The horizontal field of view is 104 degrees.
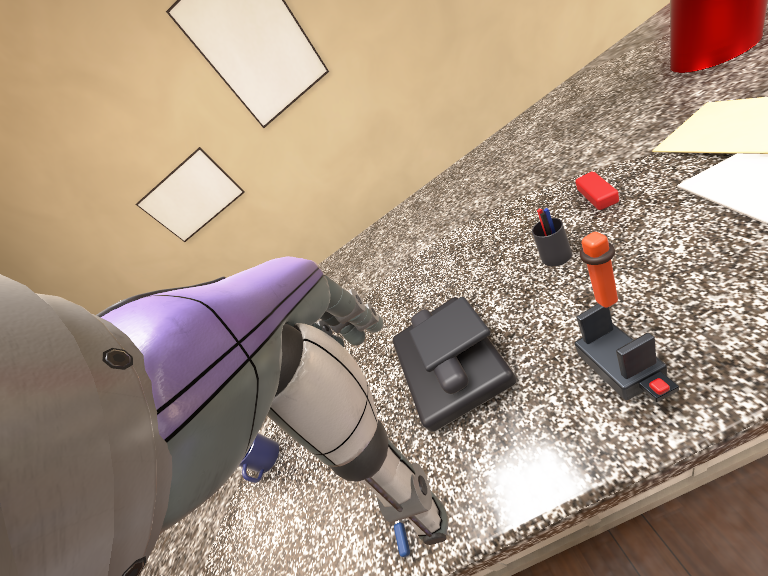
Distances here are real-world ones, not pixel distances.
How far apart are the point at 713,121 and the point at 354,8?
149.4 cm

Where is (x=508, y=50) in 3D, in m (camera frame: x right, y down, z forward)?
(0.691, -1.317, 1.675)

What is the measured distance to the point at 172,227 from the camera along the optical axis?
5.834ft

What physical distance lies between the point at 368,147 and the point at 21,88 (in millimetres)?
1579

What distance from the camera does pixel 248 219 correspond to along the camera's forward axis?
1.86m

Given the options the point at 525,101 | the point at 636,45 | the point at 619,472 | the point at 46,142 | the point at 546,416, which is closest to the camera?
the point at 619,472

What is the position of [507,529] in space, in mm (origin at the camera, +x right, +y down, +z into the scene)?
(199, 389, 486)

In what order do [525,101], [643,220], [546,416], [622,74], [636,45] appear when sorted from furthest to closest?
1. [525,101]
2. [636,45]
3. [622,74]
4. [643,220]
5. [546,416]

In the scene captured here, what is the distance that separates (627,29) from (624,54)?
0.92 metres

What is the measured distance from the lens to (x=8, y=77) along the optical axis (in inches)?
51.56

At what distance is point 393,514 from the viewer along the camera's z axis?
11.6 centimetres

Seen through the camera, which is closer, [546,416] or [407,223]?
[546,416]

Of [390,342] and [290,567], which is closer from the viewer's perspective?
[290,567]

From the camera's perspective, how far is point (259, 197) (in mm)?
1804

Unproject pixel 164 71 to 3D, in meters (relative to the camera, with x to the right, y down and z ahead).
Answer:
(-1.025, -1.011, 1.410)

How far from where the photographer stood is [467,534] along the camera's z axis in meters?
0.51

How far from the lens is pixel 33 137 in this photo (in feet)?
4.70

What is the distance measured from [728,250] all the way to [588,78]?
1055 millimetres

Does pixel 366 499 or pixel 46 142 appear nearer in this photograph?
pixel 366 499

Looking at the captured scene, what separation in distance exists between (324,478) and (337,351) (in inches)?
31.06

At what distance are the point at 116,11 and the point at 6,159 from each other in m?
0.90

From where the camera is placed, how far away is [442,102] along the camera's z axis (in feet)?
5.72

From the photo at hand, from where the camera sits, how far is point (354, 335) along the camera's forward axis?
0.706ft
